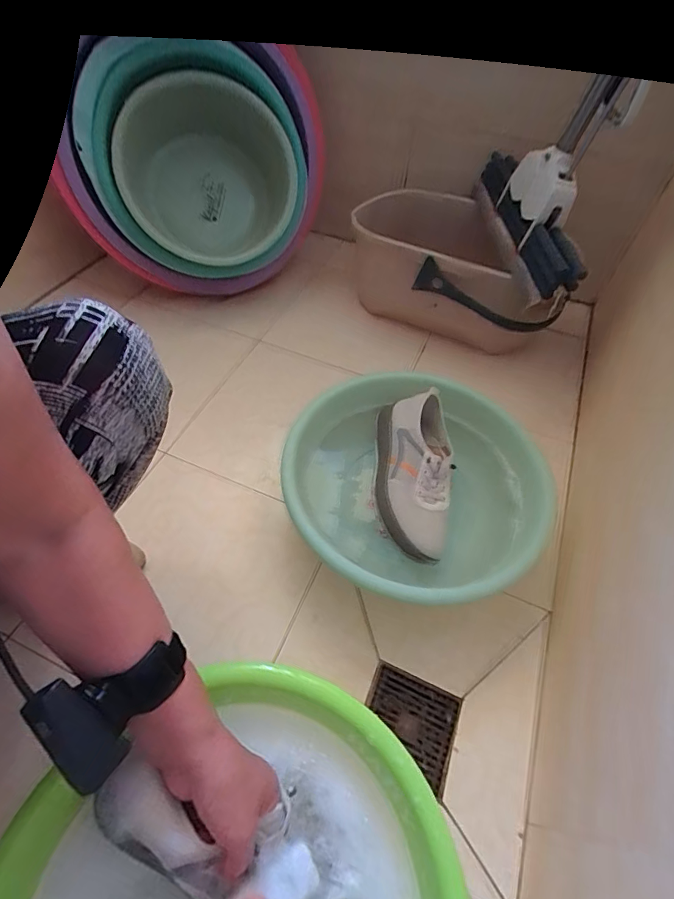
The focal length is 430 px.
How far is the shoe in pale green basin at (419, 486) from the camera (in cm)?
59.0
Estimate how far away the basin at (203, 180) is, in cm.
81.4
